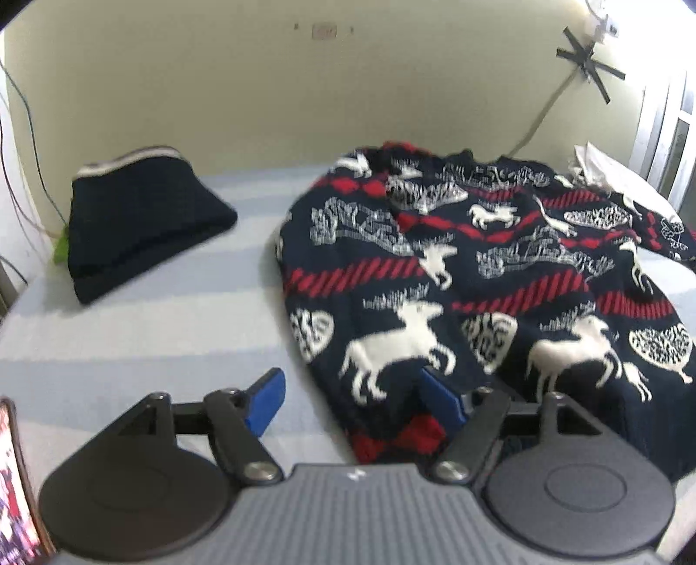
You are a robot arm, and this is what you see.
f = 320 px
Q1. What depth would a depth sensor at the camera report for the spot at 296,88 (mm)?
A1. ~404 millimeters

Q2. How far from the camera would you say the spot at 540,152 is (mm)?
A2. ~544 millimeters

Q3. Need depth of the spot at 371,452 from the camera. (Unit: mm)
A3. ~152 millimeters

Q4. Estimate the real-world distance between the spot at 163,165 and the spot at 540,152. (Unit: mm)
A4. ~666 millimeters

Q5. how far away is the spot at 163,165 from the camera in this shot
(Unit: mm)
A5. ~325 millimeters

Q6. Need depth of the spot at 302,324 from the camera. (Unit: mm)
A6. ~207 millimeters

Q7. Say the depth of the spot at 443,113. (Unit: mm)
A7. ~470 millimeters

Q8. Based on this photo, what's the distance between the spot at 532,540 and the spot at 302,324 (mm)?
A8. ~183 millimeters

